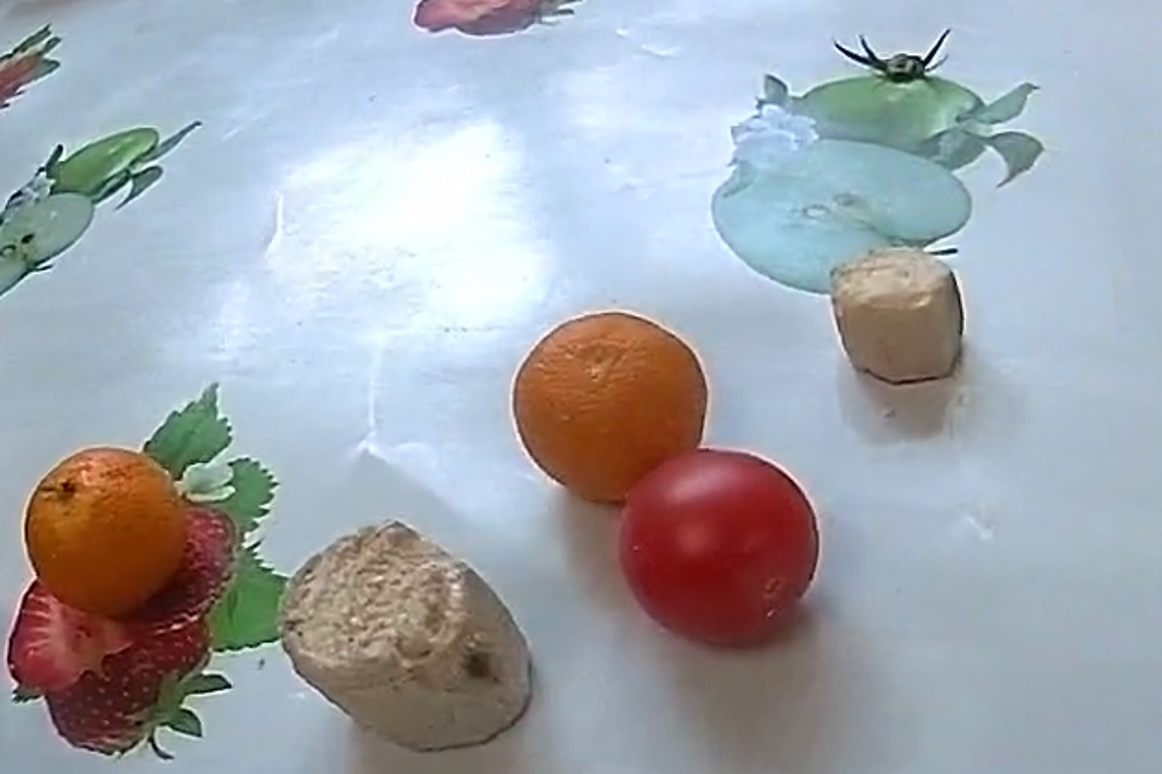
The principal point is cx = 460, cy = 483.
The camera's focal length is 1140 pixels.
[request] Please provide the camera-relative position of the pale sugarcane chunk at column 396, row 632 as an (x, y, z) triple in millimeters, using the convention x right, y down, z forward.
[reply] [-15, 18, 179]
